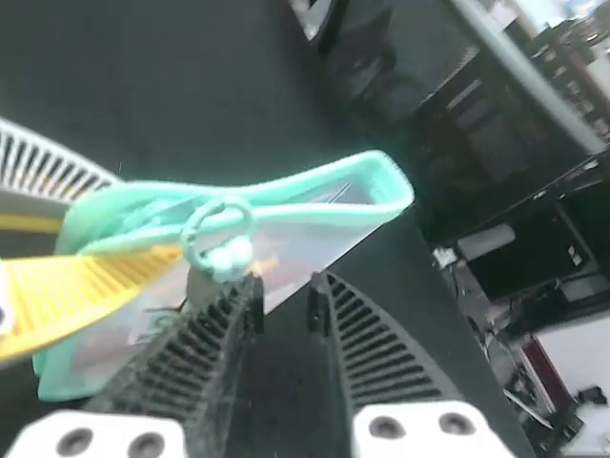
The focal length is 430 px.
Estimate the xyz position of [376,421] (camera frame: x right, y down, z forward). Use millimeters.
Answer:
(13, 34, 75)

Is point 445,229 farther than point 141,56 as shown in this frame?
Yes

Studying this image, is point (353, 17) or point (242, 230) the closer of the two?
point (242, 230)

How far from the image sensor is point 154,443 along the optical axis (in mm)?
70

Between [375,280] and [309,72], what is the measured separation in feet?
0.930

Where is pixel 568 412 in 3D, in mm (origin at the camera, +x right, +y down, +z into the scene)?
(870, 613, 1400)

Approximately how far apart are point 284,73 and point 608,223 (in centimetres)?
122.8

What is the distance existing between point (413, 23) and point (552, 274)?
1113 mm

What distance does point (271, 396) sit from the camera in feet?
1.083

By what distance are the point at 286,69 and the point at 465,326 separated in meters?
0.367

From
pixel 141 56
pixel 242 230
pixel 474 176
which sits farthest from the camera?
pixel 474 176

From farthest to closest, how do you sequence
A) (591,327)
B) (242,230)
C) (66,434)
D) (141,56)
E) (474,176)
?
(591,327)
(474,176)
(141,56)
(242,230)
(66,434)

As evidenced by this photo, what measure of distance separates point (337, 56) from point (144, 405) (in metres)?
0.653

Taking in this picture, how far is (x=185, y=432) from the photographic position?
73 millimetres

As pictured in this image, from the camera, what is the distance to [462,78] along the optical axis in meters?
0.518

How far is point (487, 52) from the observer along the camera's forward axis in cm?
46.9

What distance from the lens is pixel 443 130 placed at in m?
0.569

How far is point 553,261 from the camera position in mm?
1367

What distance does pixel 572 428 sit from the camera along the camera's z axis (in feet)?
4.464

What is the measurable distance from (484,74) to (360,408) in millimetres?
498

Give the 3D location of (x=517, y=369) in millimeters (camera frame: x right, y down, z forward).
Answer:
(717, 483, 1435)

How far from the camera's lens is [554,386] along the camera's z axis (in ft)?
4.841

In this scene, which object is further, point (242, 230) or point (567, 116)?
point (567, 116)
